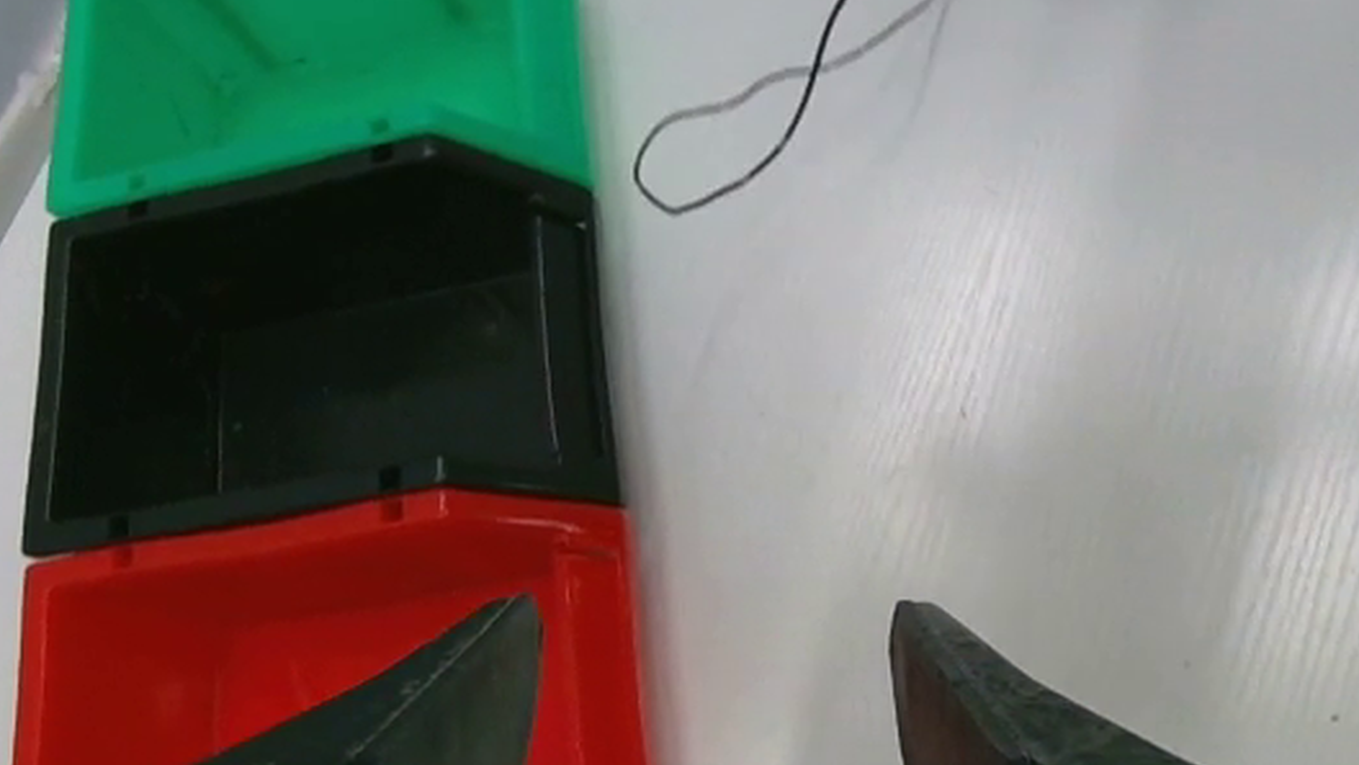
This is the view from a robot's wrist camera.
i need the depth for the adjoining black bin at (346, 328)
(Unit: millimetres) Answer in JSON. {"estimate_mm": 394}
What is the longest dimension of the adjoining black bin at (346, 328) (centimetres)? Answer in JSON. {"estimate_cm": 18.0}
